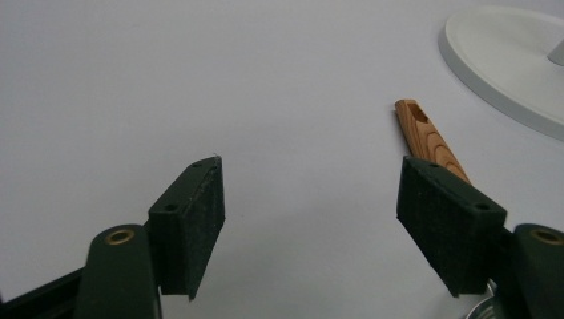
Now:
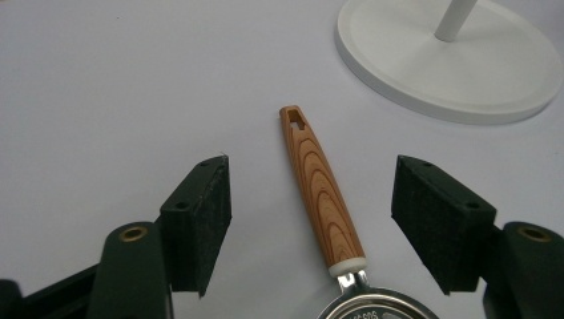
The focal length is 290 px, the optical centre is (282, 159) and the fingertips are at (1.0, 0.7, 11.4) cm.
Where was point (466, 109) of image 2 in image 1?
out of view
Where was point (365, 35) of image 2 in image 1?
[474, 47]
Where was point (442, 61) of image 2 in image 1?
[557, 82]
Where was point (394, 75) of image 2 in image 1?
[510, 89]
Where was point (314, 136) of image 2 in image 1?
[437, 131]
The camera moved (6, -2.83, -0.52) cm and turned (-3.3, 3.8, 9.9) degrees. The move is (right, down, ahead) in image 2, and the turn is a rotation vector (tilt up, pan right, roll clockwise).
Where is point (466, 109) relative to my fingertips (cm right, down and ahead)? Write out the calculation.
In image 1: out of view, so can't triangulate
Estimated depth ~ 22.0 cm
Right of the camera ~ 14.1 cm
Down from the camera ~ -3.9 cm
From the fingertips = (right, down, depth) - fingertips = (14.1, -3.9, 22.0) - (1.0, 0.7, 11.4) = (13.1, -4.6, 10.6) cm
Is that point where the fingertips would close? no
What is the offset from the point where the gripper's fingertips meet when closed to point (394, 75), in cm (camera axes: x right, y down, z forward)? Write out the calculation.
In image 1: (510, 89)
Lens distortion: small
With the camera's turn undone = (510, 89) rotated by (3.3, -3.8, -9.9) degrees = (468, 39)
Parallax in x = 468 - 394 = 74 px
Pixels from centre = 468 - 282 = 186 px
Depth = (focal length * move right - pixels from centre * move ahead) / parallax = (290 * 6 - 186 * (-0.52)) / 74 = (1740 - (-96.72)) / 74 = 1836.72 / 74 = 24.8 cm
Right of the camera = (x - centre x) * depth / focal length = (394 - 282) * 24.8 / 290 = 9.6 cm
Down from the camera = (y - centre y) * depth / focal length = (75 - 159) * 24.8 / 290 = -7.2 cm
From the fingertips = (right, down, depth) - fingertips = (9.6, -7.2, 24.8) - (1.0, 0.7, 11.4) = (8.6, -7.9, 13.4) cm
Is that point where the fingertips would close? no
